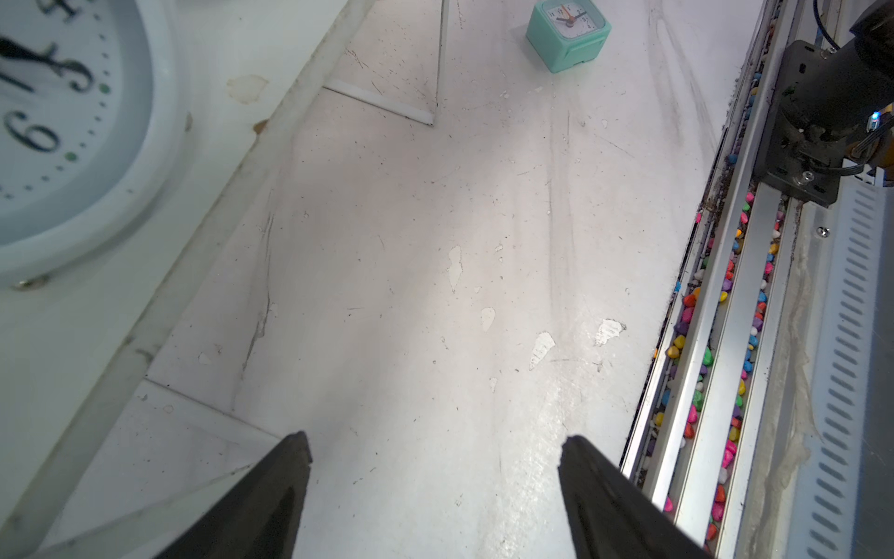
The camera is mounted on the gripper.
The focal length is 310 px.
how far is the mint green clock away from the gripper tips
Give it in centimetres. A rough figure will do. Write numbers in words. thirty-eight centimetres
